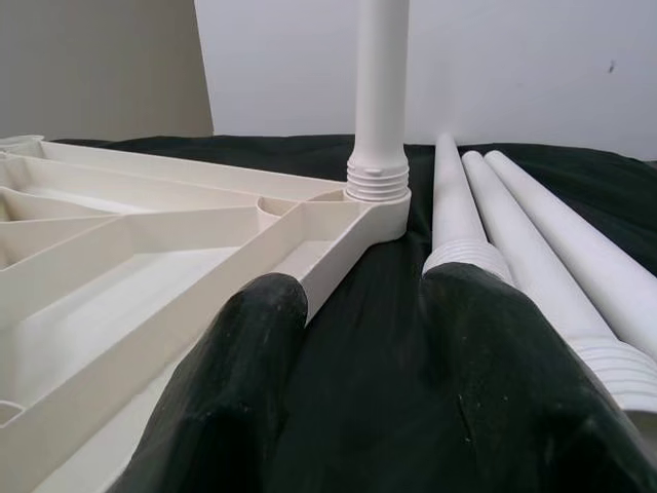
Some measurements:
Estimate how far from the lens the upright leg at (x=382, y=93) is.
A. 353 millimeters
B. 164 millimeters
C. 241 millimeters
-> C
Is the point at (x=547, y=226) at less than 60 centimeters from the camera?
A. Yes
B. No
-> A
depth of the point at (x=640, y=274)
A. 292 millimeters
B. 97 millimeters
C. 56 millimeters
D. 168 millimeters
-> D
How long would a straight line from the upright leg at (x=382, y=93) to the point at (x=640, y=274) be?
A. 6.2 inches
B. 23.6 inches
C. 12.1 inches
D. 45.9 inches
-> A
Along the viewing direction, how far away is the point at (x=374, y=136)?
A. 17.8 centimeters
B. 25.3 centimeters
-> B
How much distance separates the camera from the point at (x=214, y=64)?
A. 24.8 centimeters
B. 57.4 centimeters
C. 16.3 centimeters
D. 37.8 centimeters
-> B
